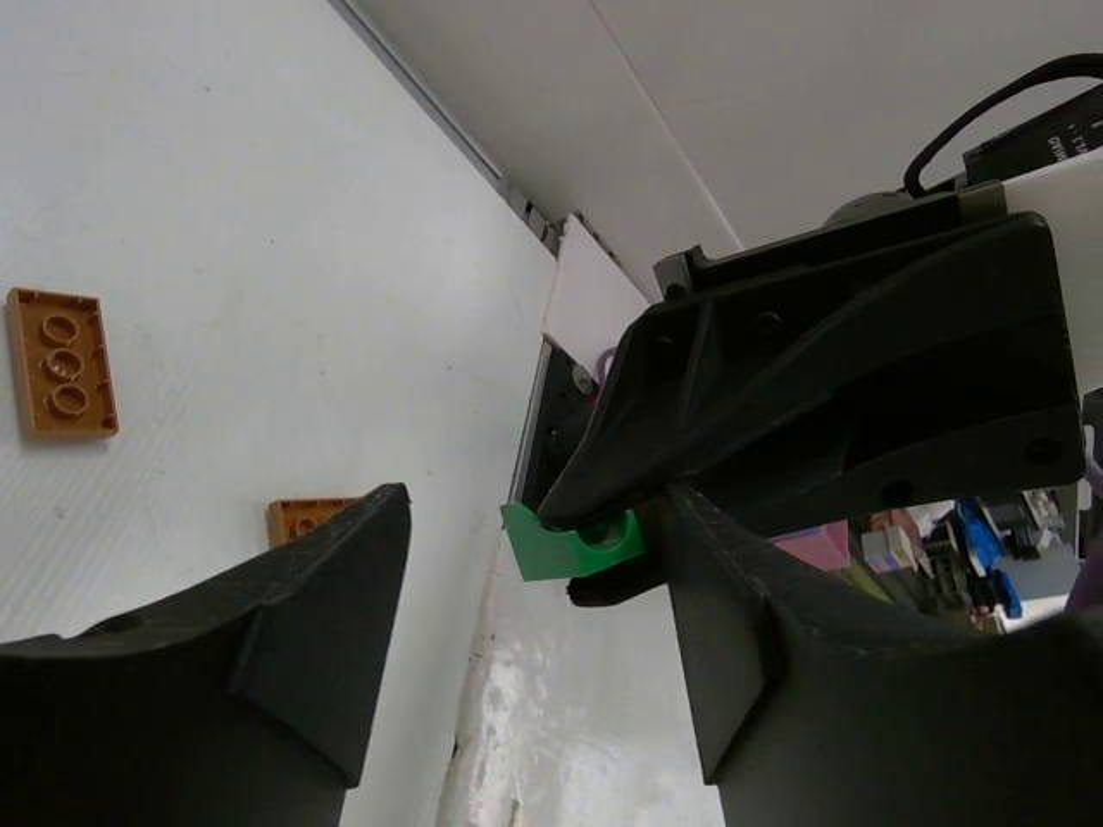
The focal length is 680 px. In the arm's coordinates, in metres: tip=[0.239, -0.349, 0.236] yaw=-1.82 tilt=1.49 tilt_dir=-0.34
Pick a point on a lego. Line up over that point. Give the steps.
Lego: at (56, 328)
Going straight down, the gripper lands at: (530, 496)
Error right in the image ≈ -0.069 m
Error up in the image ≈ 0.123 m
Image right, in the arm's axes = (cos(yaw), sin(yaw)) = (cos(-1.82), sin(-1.82)) = (-0.247, -0.969)
Image up, in the arm's axes = (-sin(yaw), cos(yaw)) = (0.969, -0.247)
Move = error right × image right + error up × image up = -0.069 × (-0.247, -0.969) + 0.123 × (0.969, -0.247) = (0.136, 0.036) m
Target = tip + move = (0.239, -0.349) + (0.136, 0.036) = (0.375, -0.313) m
Length of the move = √(0.136² + 0.036²) = 0.141 m
Already lined up (within 0.02 m)? 0.141 ≥ 0.02, so no
